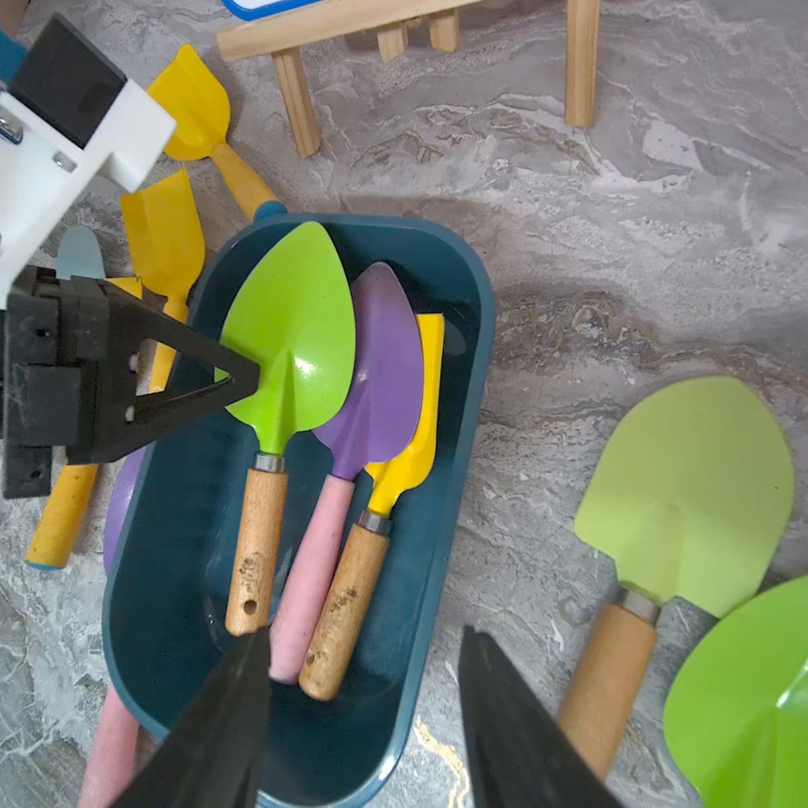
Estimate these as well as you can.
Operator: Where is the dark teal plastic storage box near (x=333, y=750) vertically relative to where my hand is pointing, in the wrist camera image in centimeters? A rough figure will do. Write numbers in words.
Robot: fourteen centimetres down
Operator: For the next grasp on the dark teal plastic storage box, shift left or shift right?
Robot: left
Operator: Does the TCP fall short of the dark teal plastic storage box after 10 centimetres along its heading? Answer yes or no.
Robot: no
